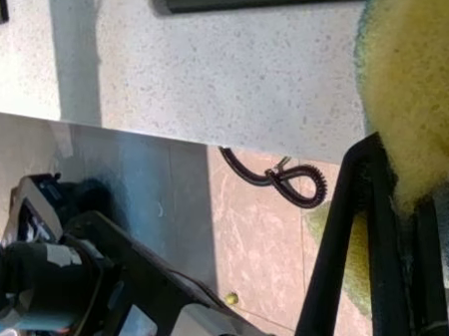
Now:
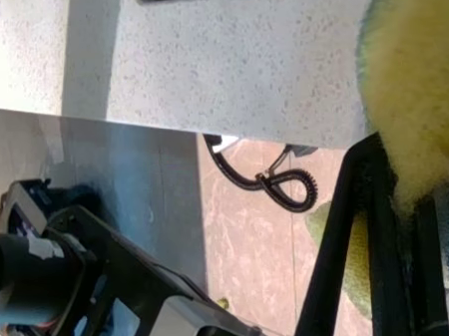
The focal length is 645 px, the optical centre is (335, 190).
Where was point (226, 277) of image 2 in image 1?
[236, 272]
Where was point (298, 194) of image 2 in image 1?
[308, 190]
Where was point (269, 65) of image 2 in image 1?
[287, 82]
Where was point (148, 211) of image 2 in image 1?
[157, 206]
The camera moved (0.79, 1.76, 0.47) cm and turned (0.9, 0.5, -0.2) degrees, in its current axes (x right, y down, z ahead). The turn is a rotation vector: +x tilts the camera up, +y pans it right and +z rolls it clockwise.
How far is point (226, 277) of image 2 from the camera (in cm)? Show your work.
Match in image 1: (236, 272)
Lens distortion: small
Corrected for the turn = (236, 272) rotated by (-0.9, -0.5, 0.2) degrees = (230, 282)
Disparity in y = 282 − 277 = 5 px, too small to triangulate
Estimated depth ≈ 204.2 cm
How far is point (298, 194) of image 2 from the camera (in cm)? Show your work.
Match in image 1: (308, 190)
Lens distortion: small
Corrected for the turn = (308, 190) rotated by (-0.9, -0.5, 0.2) degrees = (302, 200)
Disparity in y = 200 − 194 = 6 px, too small to triangulate
Estimated depth ≈ 174.6 cm
